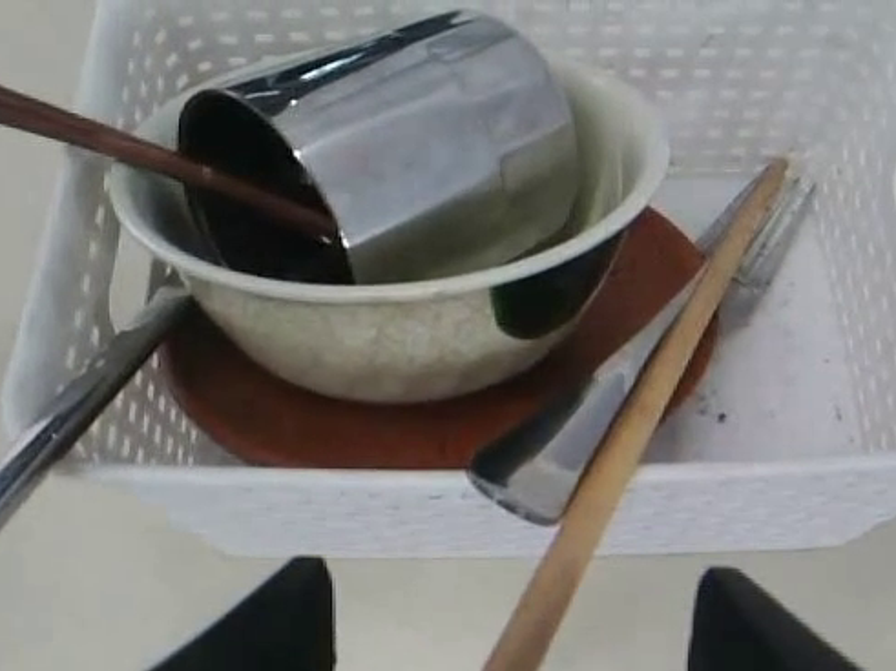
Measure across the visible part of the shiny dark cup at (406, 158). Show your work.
Actual size ~ 9.3 cm
Endpoints: (198, 223), (569, 108)
Size in pixels = sqrt((569 - 198)**2 + (223 - 108)**2) = 388 px
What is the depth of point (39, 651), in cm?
24.7
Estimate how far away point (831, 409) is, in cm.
27.1
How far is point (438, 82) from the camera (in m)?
0.200
